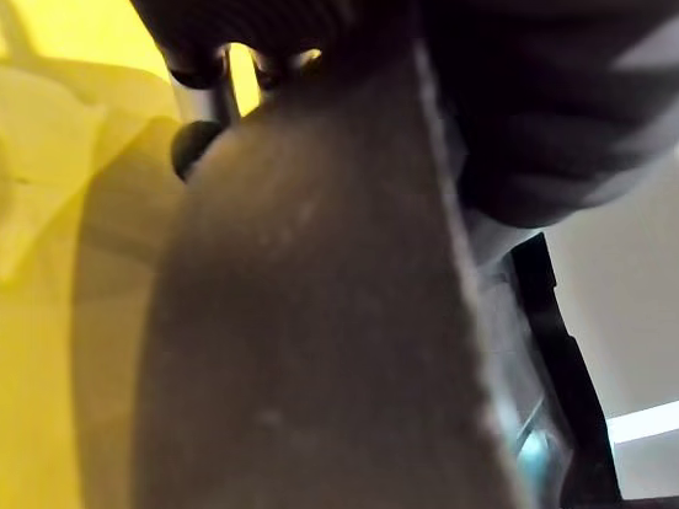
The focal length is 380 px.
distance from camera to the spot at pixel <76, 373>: 9.9 centimeters
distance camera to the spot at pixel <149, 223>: 12.6 centimeters
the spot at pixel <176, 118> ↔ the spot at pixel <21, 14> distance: 4.9 centimeters
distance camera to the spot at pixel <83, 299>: 10.5 centimeters
